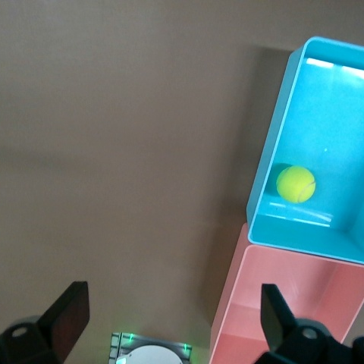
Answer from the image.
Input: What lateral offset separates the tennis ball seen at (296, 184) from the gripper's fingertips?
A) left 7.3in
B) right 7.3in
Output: B) right 7.3in
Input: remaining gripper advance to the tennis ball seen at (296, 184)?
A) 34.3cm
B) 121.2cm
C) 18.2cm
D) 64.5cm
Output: A) 34.3cm
